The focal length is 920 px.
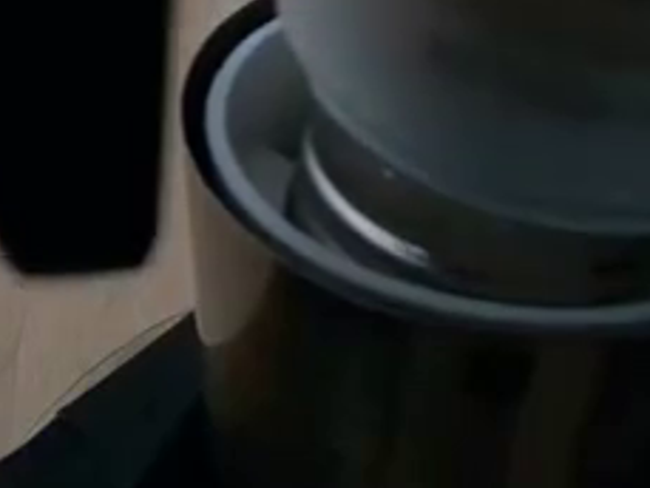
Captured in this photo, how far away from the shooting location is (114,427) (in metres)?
0.073

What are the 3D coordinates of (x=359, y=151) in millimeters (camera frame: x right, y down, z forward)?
(2, -6, 61)

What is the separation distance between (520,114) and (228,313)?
26 millimetres

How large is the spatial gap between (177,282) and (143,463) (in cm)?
7.7

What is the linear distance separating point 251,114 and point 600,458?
0.112 feet

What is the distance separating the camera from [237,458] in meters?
0.075

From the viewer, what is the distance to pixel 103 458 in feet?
0.225

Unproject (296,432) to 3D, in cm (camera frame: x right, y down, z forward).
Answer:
(-0.2, 1.4, 6.8)

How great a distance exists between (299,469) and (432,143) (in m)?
0.028

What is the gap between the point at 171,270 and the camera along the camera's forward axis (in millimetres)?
146

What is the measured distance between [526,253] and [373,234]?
0.033 ft

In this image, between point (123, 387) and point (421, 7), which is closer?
point (421, 7)

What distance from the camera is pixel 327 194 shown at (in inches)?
2.49

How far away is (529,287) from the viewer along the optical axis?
0.200ft

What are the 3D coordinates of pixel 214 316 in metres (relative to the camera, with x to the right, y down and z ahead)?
(-0.008, 0.005, 0.069)

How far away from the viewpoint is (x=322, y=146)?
6.3cm

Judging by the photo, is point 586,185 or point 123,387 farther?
point 123,387

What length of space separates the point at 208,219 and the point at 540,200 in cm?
2.2

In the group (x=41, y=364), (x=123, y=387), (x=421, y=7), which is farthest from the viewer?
(x=41, y=364)

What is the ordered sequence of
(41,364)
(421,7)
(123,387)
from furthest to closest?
(41,364) → (123,387) → (421,7)

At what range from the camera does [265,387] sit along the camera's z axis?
67 millimetres

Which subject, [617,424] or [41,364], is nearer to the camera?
[617,424]

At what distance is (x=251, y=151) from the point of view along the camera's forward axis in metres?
0.065
